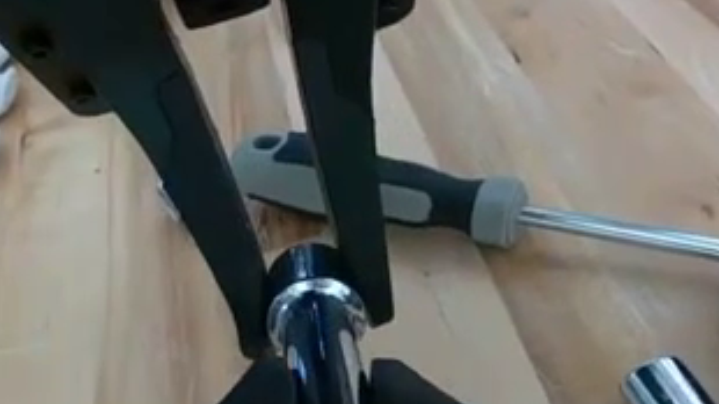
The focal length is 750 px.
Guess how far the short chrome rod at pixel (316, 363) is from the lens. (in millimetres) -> 101
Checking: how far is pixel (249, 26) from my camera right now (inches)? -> 14.8
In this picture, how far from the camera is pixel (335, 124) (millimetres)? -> 135
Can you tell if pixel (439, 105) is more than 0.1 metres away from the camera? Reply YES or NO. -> YES.
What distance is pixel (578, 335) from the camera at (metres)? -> 0.218
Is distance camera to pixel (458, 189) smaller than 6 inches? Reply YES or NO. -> NO.
